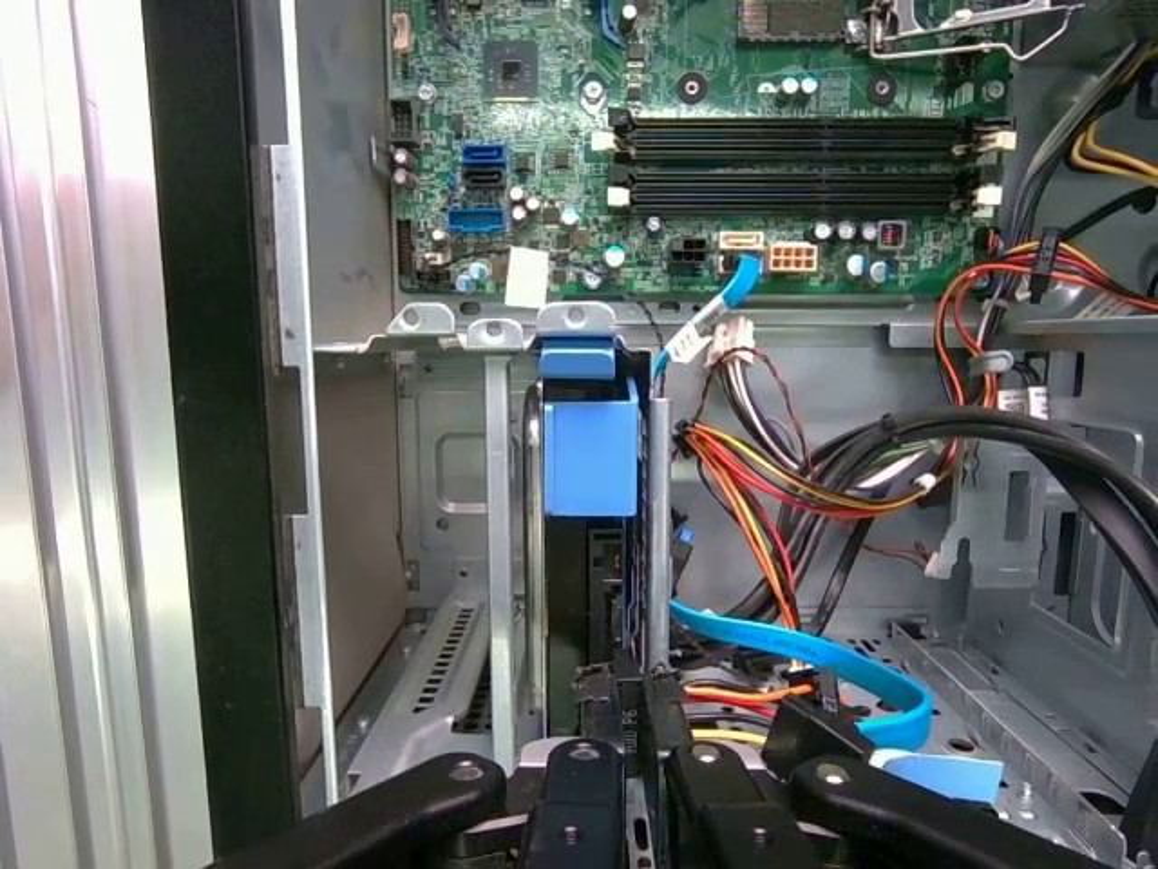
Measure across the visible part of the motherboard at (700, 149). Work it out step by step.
Real size ≈ 23.8 cm
Edge pixels: (389, 149), (1006, 149)
Size in the image = 1006 - 389 = 617 px
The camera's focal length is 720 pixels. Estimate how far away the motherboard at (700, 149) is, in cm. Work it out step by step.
Distance = focal length × real size / size in the image = 720 × 23.8 / 617 = 27.8 cm
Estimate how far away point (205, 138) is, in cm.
13.8
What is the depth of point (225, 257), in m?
0.141
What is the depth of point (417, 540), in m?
0.323
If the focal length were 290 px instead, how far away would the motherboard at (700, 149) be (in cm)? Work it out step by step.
Distance = focal length × real size / size in the image = 290 × 23.8 / 617 = 11.2 cm
